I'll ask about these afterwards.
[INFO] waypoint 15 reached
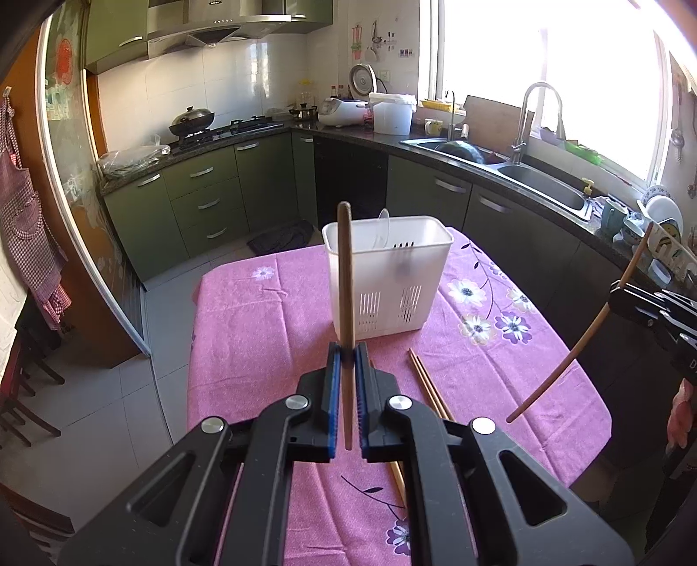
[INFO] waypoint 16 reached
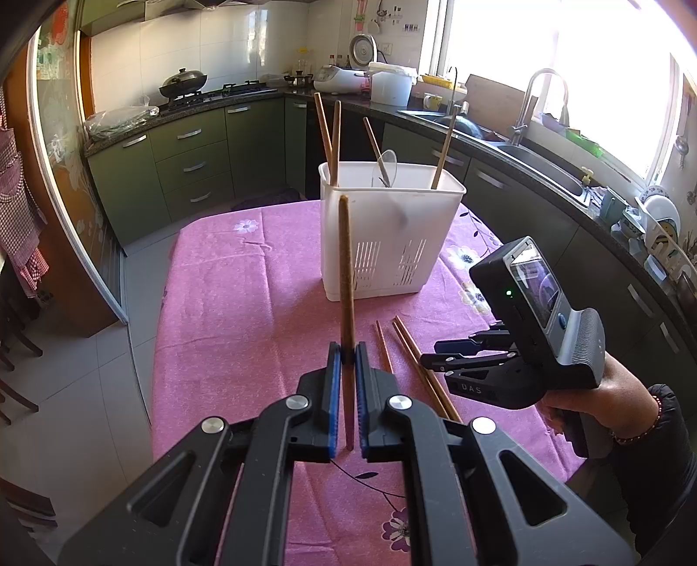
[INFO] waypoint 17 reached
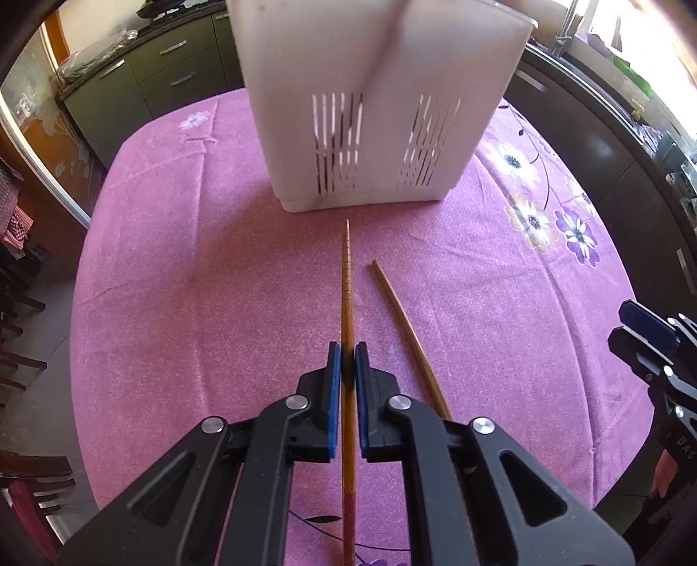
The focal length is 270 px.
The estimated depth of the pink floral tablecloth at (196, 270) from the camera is 169 millimetres.
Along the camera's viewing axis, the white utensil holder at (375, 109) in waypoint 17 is 112 millimetres out.
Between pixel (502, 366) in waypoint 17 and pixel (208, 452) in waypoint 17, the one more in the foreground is pixel (208, 452) in waypoint 17.
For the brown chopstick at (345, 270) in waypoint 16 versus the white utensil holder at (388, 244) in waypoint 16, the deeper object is the white utensil holder.
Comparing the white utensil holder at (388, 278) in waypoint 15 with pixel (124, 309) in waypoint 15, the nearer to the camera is the white utensil holder at (388, 278) in waypoint 15.
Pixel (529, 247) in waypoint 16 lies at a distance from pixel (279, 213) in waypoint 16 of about 405 millimetres.
